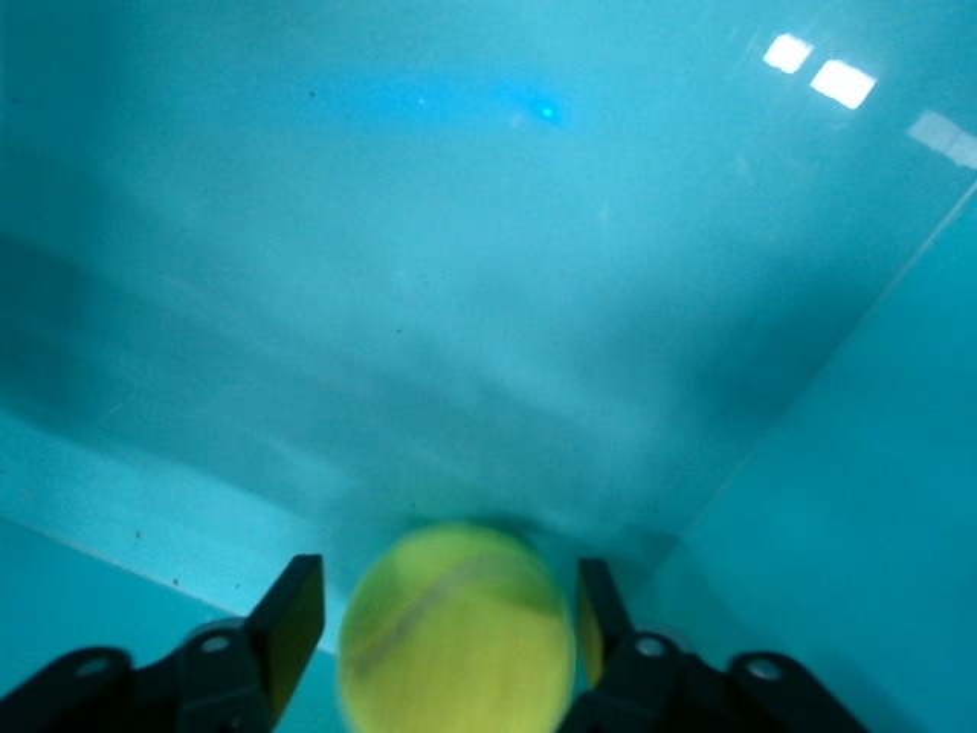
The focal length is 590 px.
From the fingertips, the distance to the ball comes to 1.3 centimeters.
